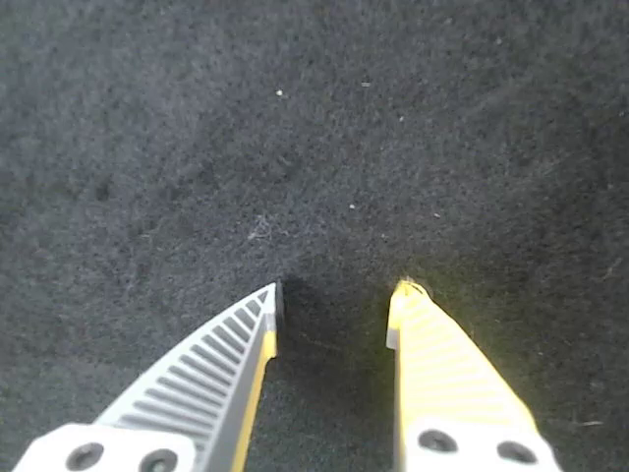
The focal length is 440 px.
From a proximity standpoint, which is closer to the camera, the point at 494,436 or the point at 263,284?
the point at 494,436

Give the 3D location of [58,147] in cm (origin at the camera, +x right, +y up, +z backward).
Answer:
(-8.6, 3.0, -15.1)

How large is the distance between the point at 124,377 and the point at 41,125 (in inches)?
3.72

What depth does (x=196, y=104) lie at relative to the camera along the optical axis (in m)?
0.144

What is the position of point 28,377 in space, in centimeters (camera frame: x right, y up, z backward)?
(-11.1, -5.4, -17.2)

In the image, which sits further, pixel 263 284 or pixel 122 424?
pixel 263 284

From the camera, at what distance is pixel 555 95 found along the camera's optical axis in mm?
135

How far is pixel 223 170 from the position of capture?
0.487 feet

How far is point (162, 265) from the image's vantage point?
158mm

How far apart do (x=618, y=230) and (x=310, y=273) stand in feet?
0.330

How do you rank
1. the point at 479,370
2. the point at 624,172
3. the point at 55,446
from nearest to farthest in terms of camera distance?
the point at 55,446, the point at 479,370, the point at 624,172

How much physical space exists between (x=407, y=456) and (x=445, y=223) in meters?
0.090

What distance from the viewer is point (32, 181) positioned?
154mm

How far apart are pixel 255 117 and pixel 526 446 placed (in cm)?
11.5

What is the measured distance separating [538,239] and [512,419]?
0.267 feet

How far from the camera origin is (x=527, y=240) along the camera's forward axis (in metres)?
0.145

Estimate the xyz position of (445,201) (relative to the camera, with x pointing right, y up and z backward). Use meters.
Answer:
(0.043, 0.012, -0.145)

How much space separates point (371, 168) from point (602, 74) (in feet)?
0.240

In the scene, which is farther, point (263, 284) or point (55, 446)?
point (263, 284)

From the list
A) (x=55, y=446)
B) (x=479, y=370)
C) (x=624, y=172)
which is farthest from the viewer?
(x=624, y=172)

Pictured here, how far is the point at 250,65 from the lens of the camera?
0.459ft

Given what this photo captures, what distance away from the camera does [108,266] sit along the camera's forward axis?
0.160m

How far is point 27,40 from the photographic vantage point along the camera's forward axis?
144mm
